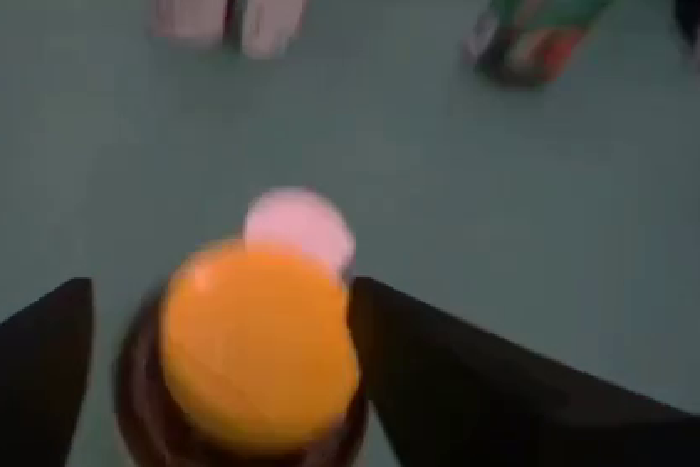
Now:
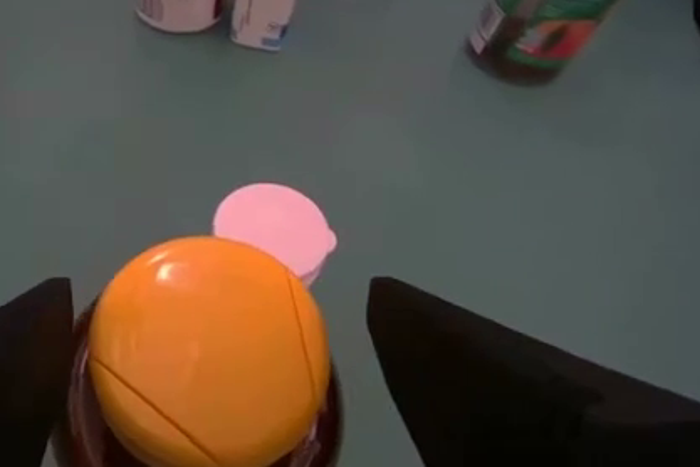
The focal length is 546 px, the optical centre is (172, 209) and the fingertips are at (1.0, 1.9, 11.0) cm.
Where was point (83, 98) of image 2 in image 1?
[104, 109]
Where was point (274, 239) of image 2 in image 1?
[299, 242]
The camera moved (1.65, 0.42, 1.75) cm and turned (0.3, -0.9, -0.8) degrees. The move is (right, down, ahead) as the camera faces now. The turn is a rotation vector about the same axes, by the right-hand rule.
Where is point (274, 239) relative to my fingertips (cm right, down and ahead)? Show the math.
Same point in image 1: (299, 242)
Lens distortion: small
Corrected for the turn = (299, 242) rotated by (-0.3, 0.9, 0.8) degrees = (308, 247)
Shift in x = 308 − 274 = 34 px
Pixels from centre = 308 − 172 = 136 px
Depth = (focal length × move right − pixels from centre × move ahead) ÷ shift = (546 × 1.65 − 136 × 1.75) ÷ 34 = (900.9 − 238) ÷ 34 = 662.9 ÷ 34 = 19.5 cm
Right of the camera = (x − centre x) × depth ÷ focal length = (274 − 172) × 19.5 ÷ 546 = 3.6 cm
Down from the camera = (y − centre y) × depth ÷ focal length = (239 − 209) × 19.5 ÷ 546 = 1.1 cm
From the fingertips = (right, down, depth) − fingertips = (3.6, 1.1, 19.5) − (1.0, 1.9, 11.0) = (2.6, -0.8, 8.5) cm
Between the fingers? no
